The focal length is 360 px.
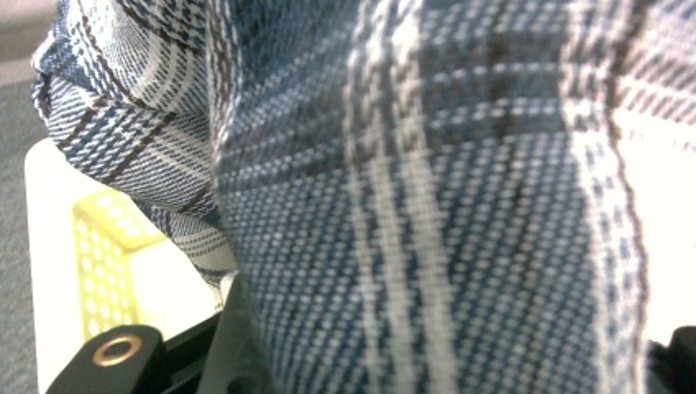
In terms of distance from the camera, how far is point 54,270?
0.813 feet

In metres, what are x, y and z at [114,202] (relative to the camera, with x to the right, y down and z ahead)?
(-0.185, 0.004, 0.280)

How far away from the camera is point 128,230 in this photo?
11.58 inches

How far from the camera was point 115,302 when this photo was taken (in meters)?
0.26

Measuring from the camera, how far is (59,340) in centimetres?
22.7

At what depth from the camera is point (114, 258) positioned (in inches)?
11.17

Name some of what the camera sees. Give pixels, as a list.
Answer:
- plaid cloth [411, 204]

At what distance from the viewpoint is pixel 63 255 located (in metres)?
0.25

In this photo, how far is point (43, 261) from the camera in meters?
0.25

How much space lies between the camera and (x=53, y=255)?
253mm
